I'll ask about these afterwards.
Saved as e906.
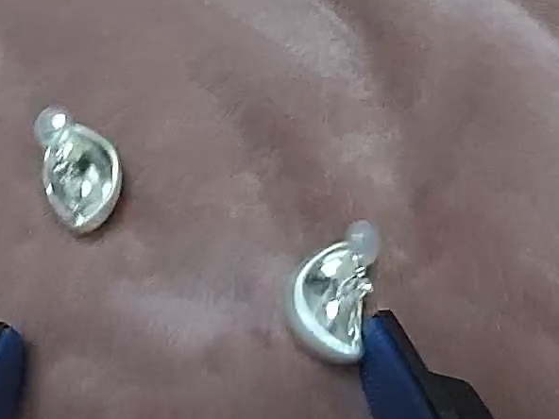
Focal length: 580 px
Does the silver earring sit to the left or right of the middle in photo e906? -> Left
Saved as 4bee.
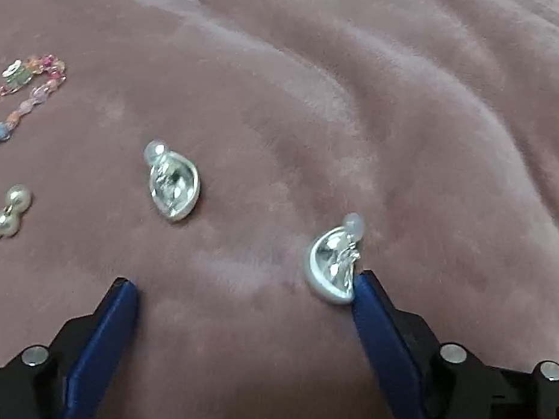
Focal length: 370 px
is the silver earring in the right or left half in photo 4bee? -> Left
